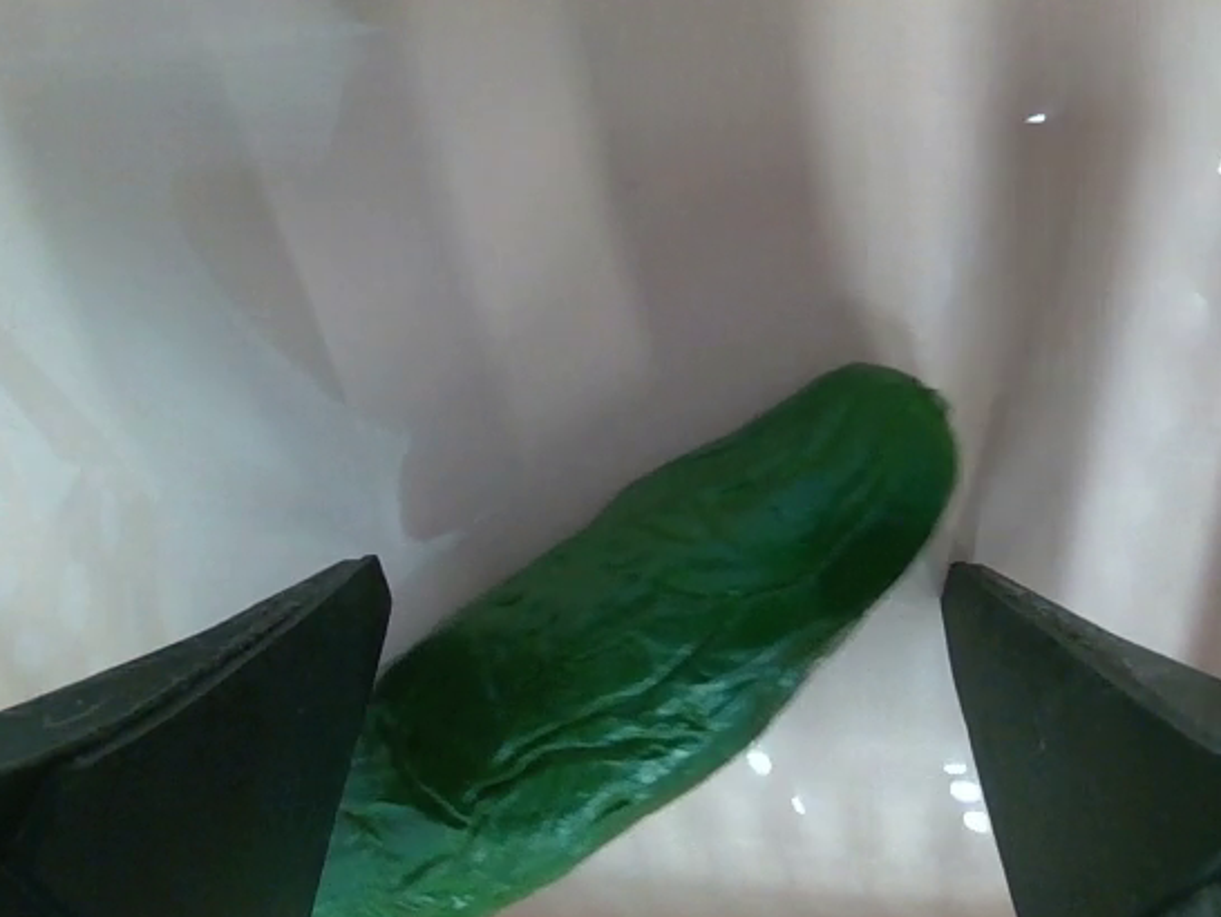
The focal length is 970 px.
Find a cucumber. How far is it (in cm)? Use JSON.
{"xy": [609, 676], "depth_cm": 12.9}
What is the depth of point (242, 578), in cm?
16.9
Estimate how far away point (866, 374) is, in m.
0.133
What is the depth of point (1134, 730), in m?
0.087
